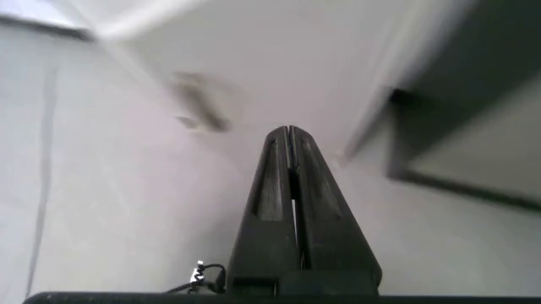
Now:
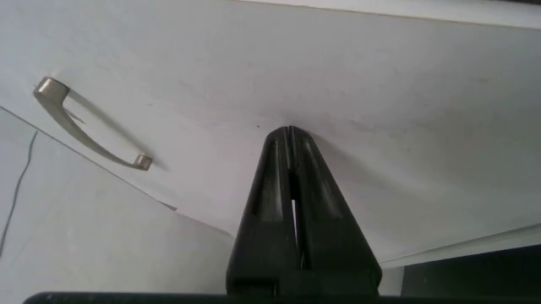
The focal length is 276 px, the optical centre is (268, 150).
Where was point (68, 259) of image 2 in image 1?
[106, 177]
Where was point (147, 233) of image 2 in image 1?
[170, 152]
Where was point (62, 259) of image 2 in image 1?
[100, 178]
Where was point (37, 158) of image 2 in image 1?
[60, 98]
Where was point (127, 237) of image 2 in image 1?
[153, 156]
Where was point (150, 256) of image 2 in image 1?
[176, 169]
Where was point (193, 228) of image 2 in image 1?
[210, 144]
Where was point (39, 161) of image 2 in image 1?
[62, 101]
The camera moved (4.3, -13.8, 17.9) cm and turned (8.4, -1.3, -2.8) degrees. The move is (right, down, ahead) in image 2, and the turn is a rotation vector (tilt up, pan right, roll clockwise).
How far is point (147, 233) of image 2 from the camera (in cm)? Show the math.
Same point in image 1: (170, 152)
Lens distortion: small
Without the rotation = (170, 152) rotated by (-8.4, 1.3, 2.8) degrees = (175, 188)
Parallax in y = 188 - 233 = -45 px
Pixels from centre = 188 - 150 = 38 px
Depth = (focal length * move down - pixels from centre * move ahead) / parallax = (276 * (-13.8) - 38 * 17.9) / (-45) = (-3808.8 - 680.2) / (-45) = -4489 / (-45) = 99.8 cm
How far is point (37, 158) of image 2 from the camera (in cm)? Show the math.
Same point in image 1: (60, 98)
Lens distortion: small
Without the rotation = (60, 98) rotated by (-8.4, 1.3, 2.8) degrees = (75, 130)
Parallax in x = 75 - 37 = 38 px
Pixels from centre = 75 - 268 = -193 px
Depth = (focal length * move right - pixels from centre * move ahead) / parallax = (276 * 4.3 - (-193) * 17.9) / 38 = (1186.8 - (-3454.7)) / 38 = 4641.5 / 38 = 122.1 cm
